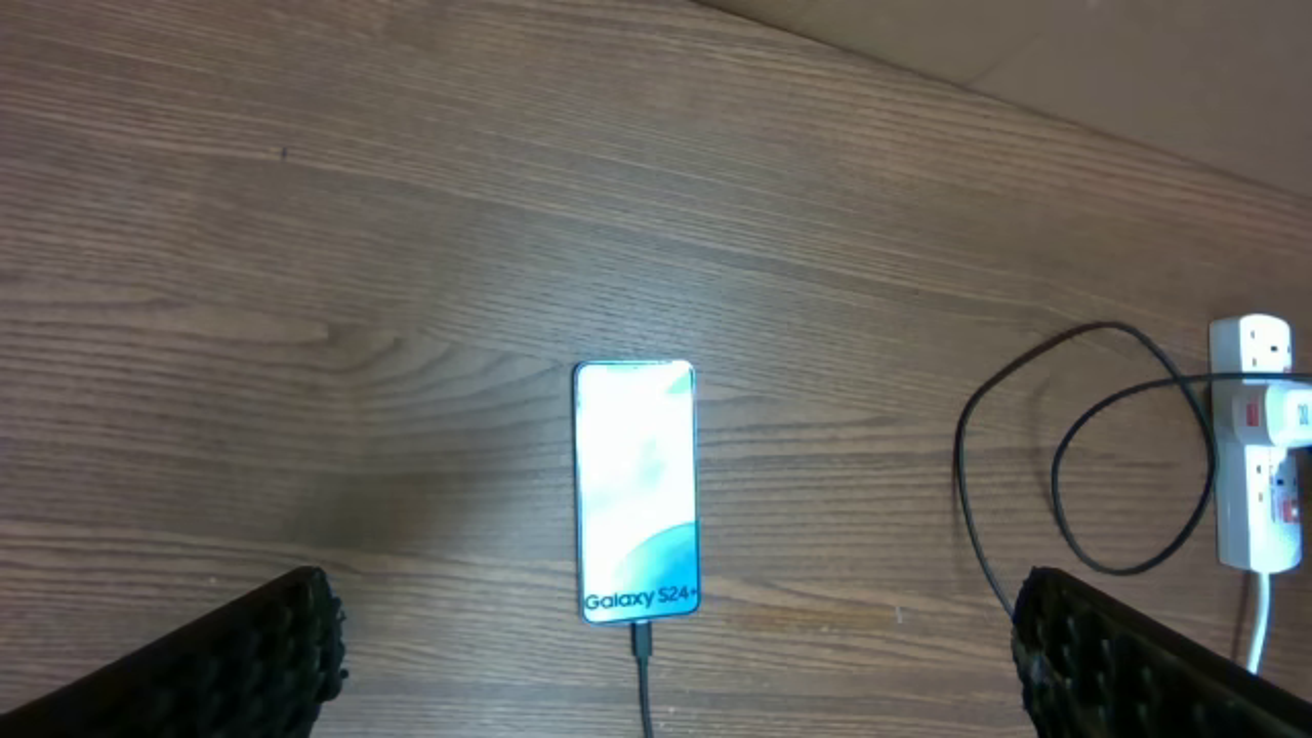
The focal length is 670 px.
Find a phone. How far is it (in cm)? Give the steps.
Location: (636, 396)
Edge pixels: (633, 362), (640, 620)
Apparent size = sqrt((640 - 633)^2 + (620 - 362)^2) = 258 px
True size ≈ 15.7 cm
Depth = focal length * true size / apparent size = 670 * 15.7 / 258 = 40.8 cm
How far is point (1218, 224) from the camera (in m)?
0.57
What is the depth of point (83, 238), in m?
0.34
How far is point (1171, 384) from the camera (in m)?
0.54
